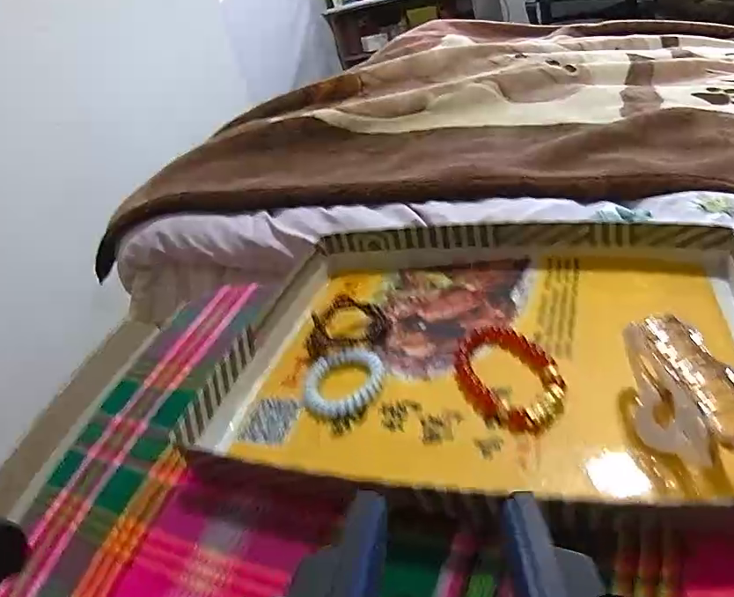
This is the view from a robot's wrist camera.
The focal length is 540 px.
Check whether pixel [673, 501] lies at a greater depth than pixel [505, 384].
no
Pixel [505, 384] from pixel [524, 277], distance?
11.1 cm
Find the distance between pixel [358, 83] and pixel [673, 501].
104.7 cm
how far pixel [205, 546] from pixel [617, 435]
23.1 cm
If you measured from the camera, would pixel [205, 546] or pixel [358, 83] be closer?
pixel [205, 546]
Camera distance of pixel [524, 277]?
38.4 cm
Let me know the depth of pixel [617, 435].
24.8 cm
